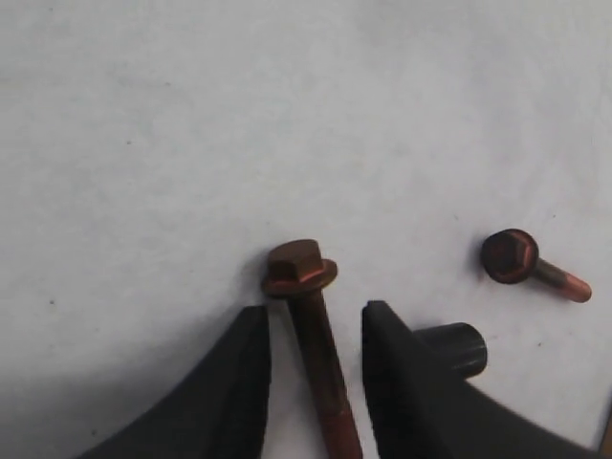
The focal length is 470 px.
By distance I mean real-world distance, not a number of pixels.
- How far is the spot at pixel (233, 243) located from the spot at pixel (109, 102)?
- 43 mm
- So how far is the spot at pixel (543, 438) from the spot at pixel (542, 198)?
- 130 mm
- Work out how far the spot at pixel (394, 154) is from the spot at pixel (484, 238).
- 47 mm
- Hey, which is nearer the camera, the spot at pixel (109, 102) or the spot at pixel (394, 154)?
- The spot at pixel (109, 102)
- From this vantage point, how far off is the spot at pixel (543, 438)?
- 66 mm
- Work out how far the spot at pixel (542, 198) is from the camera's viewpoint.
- 178 mm
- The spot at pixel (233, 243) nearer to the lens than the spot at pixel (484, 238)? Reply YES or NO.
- YES
